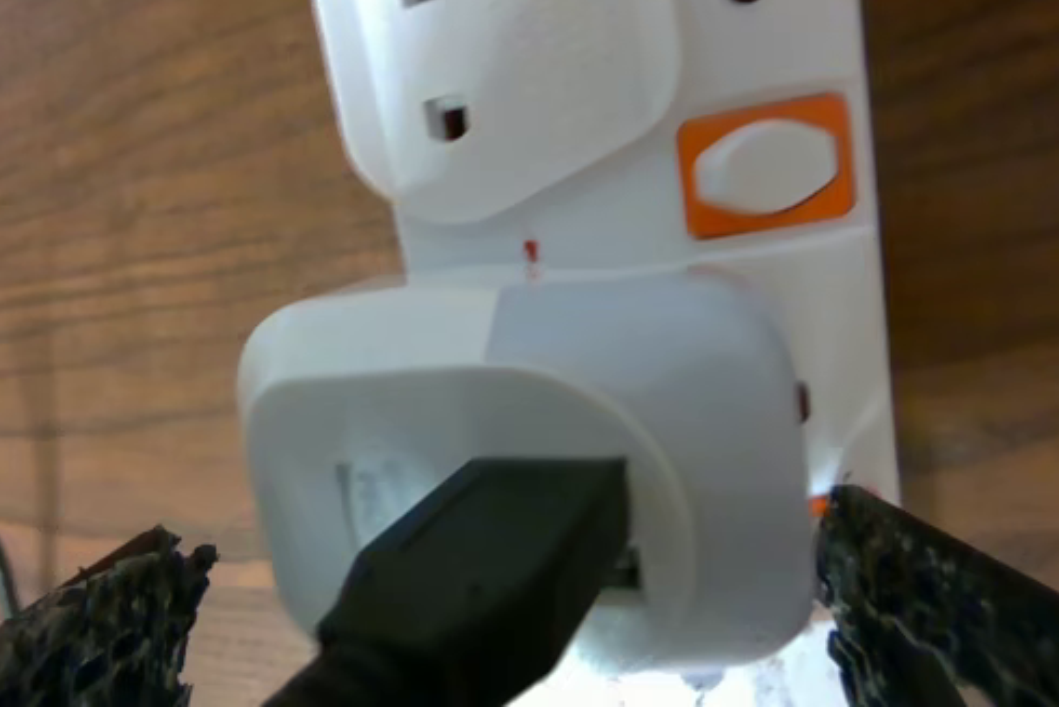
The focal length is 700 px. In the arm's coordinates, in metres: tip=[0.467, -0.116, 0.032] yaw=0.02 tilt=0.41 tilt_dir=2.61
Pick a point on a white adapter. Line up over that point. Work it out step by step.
White adapter: pixel (601, 91)
Spot straight below the gripper: (553, 449)
Gap right in the picture ≈ 0.013 m
Gap up in the picture ≈ 0.063 m
Picture right, in the arm's axes = (cos(yaw), sin(yaw)) = (cos(0.02), sin(0.02)) = (1.000, 0.020)
Picture up, in the arm's axes = (-sin(yaw), cos(yaw)) = (-0.020, 1.000)
Move = gap right × picture right + gap up × picture up = 0.013 × (1.000, 0.020) + 0.063 × (-0.020, 1.000) = (0.012, 0.063) m
Target = tip + move = (0.467, -0.116) + (0.012, 0.063) = (0.479, -0.053) m
Length of the move = √(0.012² + 0.063²) = 0.064 m
Already lined up (within 0.02 m)? 0.064 ≥ 0.02, so no
